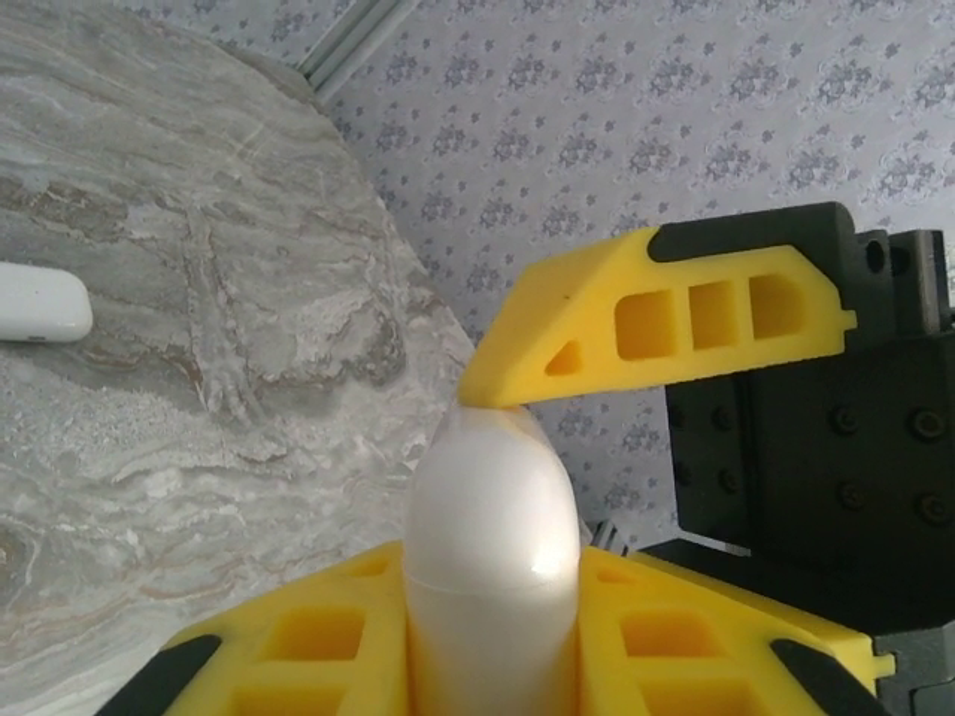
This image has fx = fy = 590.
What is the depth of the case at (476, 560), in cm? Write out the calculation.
True size ≈ 2.2 cm
Edges: (403, 556), (578, 567)
Size in pixels = √((578 − 403)² + (567 − 556)²) = 175 px
Depth = focal length × true size / size in pixels = 590 × 2.2 / 175 = 7.4 cm
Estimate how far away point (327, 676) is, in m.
0.061
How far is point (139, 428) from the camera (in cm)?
34.4
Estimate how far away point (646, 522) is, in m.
0.785
